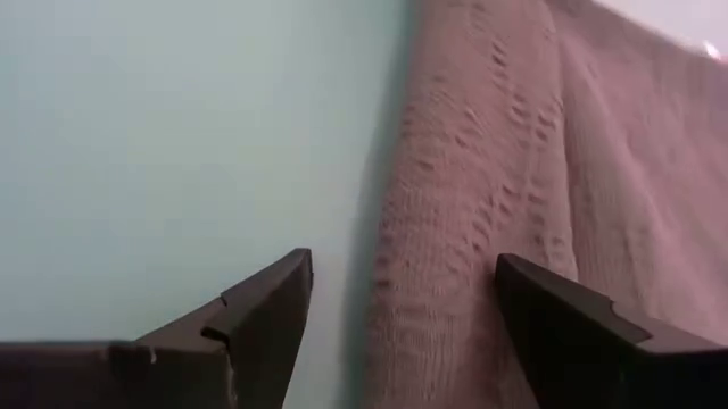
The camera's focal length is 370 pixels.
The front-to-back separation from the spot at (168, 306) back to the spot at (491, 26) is four centimetres.
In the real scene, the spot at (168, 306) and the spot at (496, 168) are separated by ten centimetres, point to point.
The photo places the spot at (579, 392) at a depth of seven centimetres.
